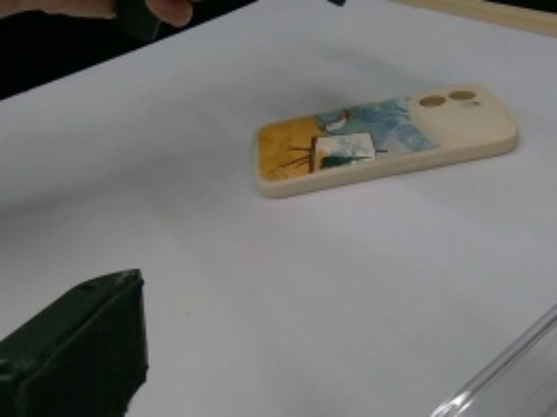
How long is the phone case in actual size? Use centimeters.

16.2 centimetres

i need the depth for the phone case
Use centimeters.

29.2 centimetres

